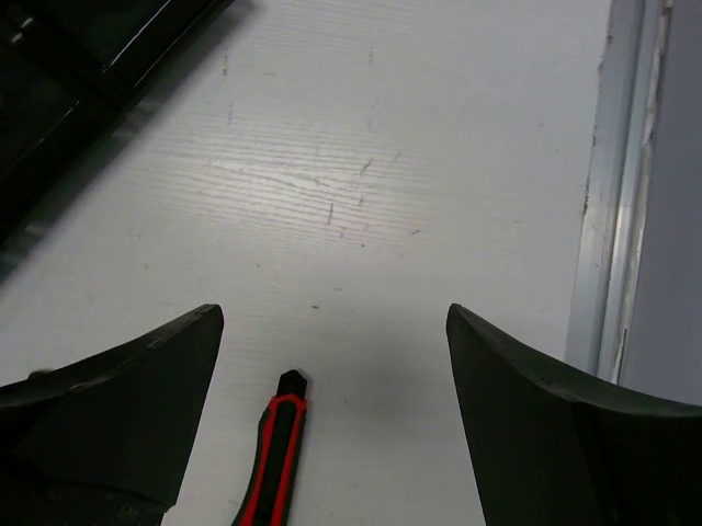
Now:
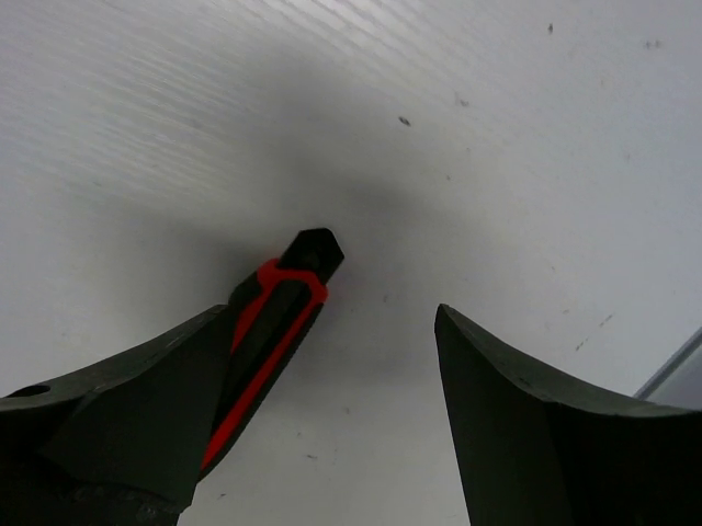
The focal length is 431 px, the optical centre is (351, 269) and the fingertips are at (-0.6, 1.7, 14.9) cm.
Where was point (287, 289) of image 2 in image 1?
[284, 407]
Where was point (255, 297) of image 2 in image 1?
[267, 416]
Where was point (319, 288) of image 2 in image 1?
[296, 401]
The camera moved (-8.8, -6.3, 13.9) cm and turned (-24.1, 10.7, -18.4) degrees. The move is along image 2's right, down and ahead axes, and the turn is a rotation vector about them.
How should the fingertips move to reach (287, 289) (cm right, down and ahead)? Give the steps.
Match in image 1: (284, 407)
Lens distortion: small
With the camera's turn undone = (284, 407) rotated by (24.1, -10.7, 18.4) degrees = (190, 184)
Disparity in y = 184 - 289 = -105 px
Pixels from centre = 184 - 269 = -85 px
Depth = (focal length * move down - pixels from centre * move ahead) / disparity = (431 * (-6.3) - (-85) * 13.9) / (-105) = (-2715.3 - (-1181.5)) / (-105) = -1533.8 / (-105) = 14.6 cm
Right of the camera = (x - centre x) * depth / focal length = (287 - 351) * 14.6 / 431 = -2.2 cm
Down from the camera = (y - centre y) * depth / focal length = (289 - 269) * 14.6 / 431 = 0.7 cm
From the fingertips = (right, down, depth) - fingertips = (-2.2, 0.7, 14.6) - (-0.6, 1.7, 14.9) = (-1.6, -1.0, -0.3) cm
If I closed now, would that point be between the fingertips? maybe
